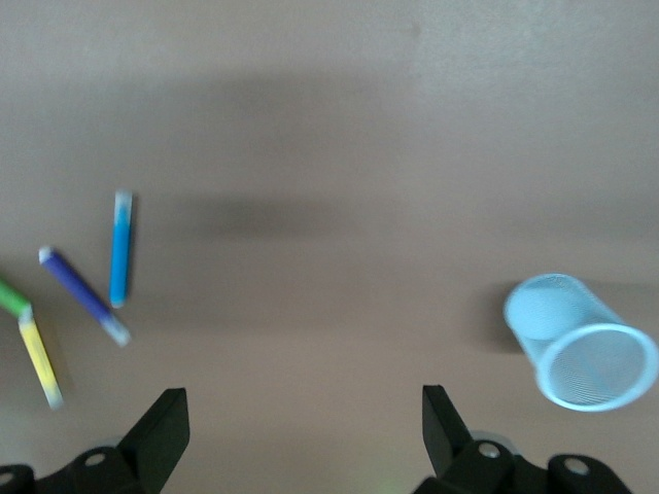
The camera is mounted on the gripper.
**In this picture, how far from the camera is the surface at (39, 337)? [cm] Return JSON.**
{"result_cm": 48.4}

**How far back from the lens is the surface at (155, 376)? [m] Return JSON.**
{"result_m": 0.498}

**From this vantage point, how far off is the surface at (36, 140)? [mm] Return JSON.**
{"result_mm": 380}

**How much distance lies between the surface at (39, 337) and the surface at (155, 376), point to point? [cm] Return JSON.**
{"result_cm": 14.7}

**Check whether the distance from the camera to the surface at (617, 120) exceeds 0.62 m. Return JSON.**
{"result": false}

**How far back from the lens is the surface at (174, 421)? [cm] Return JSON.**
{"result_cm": 13.7}

